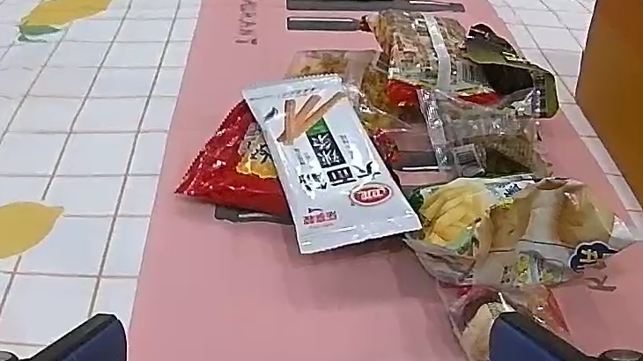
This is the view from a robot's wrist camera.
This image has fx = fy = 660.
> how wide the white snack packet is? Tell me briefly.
Something like 5.6 centimeters.
